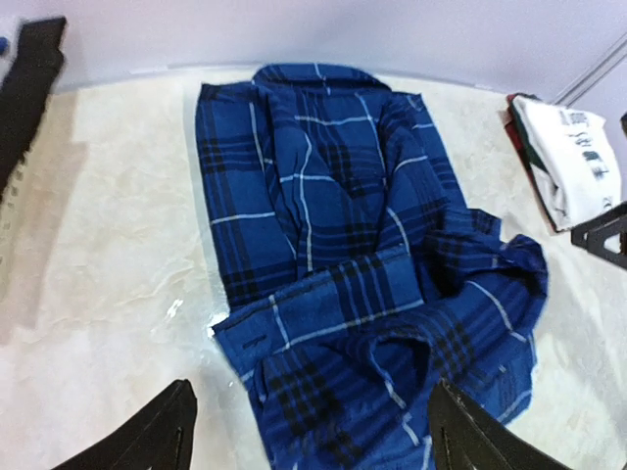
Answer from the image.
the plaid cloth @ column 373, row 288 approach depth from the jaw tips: 13 centimeters
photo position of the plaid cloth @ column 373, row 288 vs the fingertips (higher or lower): higher
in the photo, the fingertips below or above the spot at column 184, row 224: below
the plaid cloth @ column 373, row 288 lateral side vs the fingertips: right
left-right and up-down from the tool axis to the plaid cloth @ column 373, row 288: 4 centimeters right / 5 centimeters down
